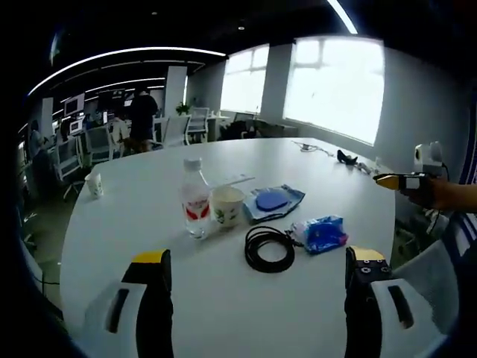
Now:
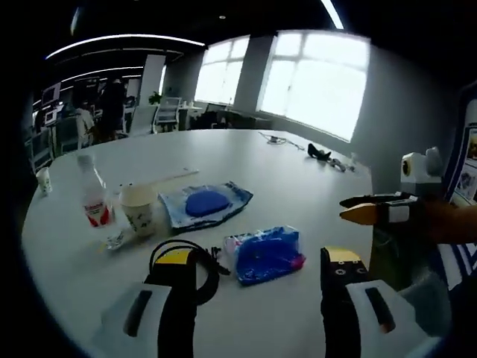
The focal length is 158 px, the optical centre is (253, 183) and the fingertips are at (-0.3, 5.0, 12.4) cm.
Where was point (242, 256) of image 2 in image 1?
[309, 234]
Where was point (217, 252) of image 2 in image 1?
[290, 233]
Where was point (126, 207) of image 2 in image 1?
[221, 203]
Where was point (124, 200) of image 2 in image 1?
[218, 197]
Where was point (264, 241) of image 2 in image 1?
[321, 224]
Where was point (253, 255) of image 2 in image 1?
[315, 234]
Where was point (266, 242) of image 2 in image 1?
[322, 225]
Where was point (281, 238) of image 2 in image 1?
[331, 222]
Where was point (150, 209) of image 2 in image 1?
[239, 205]
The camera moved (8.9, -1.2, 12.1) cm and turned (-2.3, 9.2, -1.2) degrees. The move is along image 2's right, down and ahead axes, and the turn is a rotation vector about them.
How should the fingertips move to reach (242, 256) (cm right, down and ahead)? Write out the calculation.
Same point in image 1: (309, 234)
Lens distortion: too large to triangulate
Estimated depth ≈ 23.8 cm
Right of the camera ≈ -1.8 cm
Down from the camera ≈ 11.9 cm
Offset = (right, down, depth) − fingertips = (-1.8, 11.9, 23.8) − (-0.3, 5.0, 12.4) = (-1.5, 6.9, 11.4) cm
Between the fingers? no
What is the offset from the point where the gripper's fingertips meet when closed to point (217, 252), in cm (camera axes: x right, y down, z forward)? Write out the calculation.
Same point in image 1: (290, 233)
Lens distortion: too large to triangulate
Estimated depth ≈ 24.6 cm
Right of the camera ≈ -6.2 cm
Down from the camera ≈ 11.7 cm
Offset = (right, down, depth) − fingertips = (-6.2, 11.7, 24.6) − (-0.3, 5.0, 12.4) = (-5.9, 6.7, 12.2) cm
Between the fingers? no
